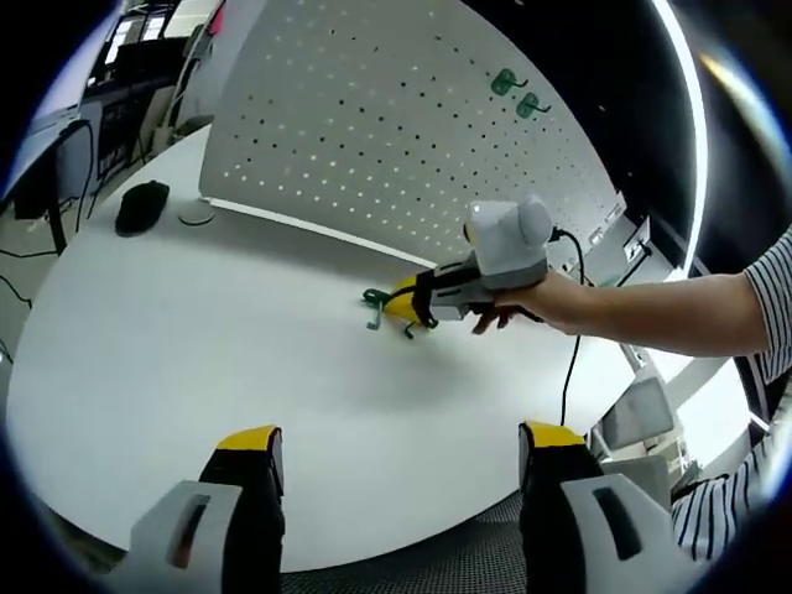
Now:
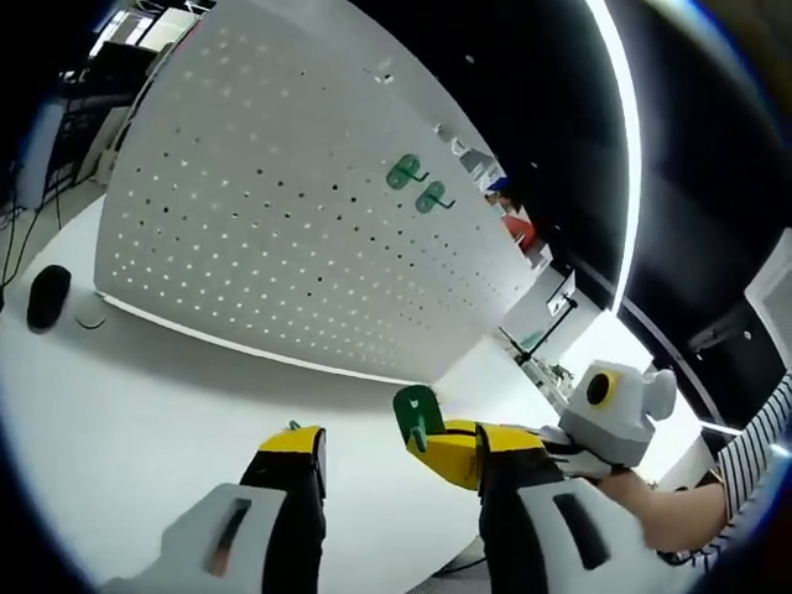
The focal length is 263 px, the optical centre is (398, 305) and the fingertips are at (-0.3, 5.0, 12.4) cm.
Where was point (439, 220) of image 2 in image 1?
[536, 126]
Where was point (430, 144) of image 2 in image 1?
[522, 62]
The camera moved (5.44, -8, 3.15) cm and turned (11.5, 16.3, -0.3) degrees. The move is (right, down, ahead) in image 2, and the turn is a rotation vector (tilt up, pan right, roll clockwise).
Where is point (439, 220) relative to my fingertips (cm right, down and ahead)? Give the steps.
Same point in image 1: (536, 126)
Lens distortion: too large to triangulate
Depth by eye ≈ 33.1 cm
Right of the camera ≈ 5.5 cm
Down from the camera ≈ -11.2 cm
Offset = (right, down, depth) - fingertips = (5.5, -11.2, 33.1) - (-0.3, 5.0, 12.4) = (5.8, -16.2, 20.7) cm
Would closing now pinch that exact spot? no
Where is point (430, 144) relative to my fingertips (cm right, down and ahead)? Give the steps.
Same point in image 1: (522, 62)
Lens distortion: too large to triangulate
Depth by eye ≈ 25.4 cm
Right of the camera ≈ 3.6 cm
Down from the camera ≈ -18.2 cm
Offset = (right, down, depth) - fingertips = (3.6, -18.2, 25.4) - (-0.3, 5.0, 12.4) = (3.9, -23.2, 13.0) cm
Would closing now pinch that exact spot? no
